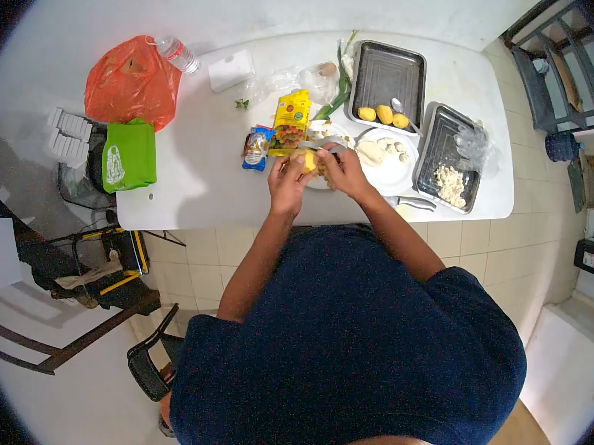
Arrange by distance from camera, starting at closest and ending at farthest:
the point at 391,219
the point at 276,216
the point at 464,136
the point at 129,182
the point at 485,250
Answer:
1. the point at 391,219
2. the point at 276,216
3. the point at 464,136
4. the point at 129,182
5. the point at 485,250

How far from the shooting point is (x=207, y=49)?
0.676m

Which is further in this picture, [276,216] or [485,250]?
[485,250]

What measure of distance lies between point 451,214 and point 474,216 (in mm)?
105

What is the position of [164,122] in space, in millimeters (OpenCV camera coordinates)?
(-537, -400, 742)

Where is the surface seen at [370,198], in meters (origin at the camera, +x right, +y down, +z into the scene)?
(0.142, -0.047, 0.428)

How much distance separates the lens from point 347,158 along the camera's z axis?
421 mm

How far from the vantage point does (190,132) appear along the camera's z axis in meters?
0.777

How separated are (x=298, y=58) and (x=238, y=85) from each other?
0.781 ft

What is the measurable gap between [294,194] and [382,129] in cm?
40.1

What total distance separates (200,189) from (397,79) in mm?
873

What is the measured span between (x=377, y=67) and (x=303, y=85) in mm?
280

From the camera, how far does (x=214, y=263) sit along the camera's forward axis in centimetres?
159.6

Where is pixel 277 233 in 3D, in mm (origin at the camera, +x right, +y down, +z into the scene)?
(-41, 22, 467)

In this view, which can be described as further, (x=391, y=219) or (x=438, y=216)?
(x=438, y=216)

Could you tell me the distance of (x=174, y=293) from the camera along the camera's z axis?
168.2 cm

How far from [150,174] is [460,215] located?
1.177 meters

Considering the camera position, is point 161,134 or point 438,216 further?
point 161,134

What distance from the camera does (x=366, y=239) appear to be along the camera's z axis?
43.3cm

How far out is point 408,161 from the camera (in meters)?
0.657

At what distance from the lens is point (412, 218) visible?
2.228ft

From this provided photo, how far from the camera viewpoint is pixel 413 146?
654 millimetres

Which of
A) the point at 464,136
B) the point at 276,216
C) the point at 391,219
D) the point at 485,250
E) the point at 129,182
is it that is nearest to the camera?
the point at 391,219
